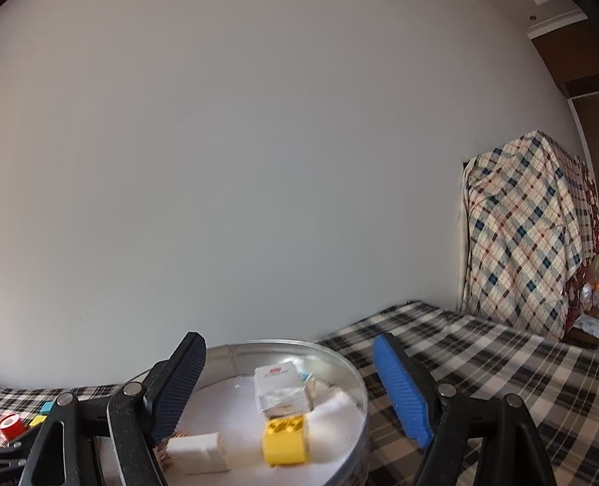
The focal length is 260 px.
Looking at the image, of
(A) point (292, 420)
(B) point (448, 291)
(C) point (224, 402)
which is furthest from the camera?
(B) point (448, 291)

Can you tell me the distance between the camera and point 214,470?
14.2cm

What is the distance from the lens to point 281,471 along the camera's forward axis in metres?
0.146

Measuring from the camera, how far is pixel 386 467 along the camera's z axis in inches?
5.32

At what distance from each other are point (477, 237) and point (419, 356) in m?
0.381

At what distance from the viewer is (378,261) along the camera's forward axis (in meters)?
0.475

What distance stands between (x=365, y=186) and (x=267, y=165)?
0.596 feet

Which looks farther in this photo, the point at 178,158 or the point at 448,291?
the point at 448,291

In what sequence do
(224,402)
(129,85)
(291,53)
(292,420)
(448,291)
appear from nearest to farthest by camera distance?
(292,420), (224,402), (129,85), (291,53), (448,291)

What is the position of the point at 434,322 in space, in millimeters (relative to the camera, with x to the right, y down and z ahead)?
(228, 128, 377)

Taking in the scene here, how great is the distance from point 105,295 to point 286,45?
56.7 cm

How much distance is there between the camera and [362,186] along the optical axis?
0.463 metres

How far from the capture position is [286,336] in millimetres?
424

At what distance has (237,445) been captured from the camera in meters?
0.183

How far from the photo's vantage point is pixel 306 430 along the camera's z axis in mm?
170

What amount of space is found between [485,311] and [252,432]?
545mm

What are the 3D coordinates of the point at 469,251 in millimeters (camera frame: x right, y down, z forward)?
(426, 12, 553)

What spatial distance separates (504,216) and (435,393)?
606mm

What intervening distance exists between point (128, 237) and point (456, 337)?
0.525 m

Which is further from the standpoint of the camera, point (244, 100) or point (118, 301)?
point (244, 100)

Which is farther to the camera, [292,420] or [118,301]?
[118,301]

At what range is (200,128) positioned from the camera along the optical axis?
1.239 ft

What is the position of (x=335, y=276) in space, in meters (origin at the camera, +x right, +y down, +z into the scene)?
(0.063, 0.058, 0.449)
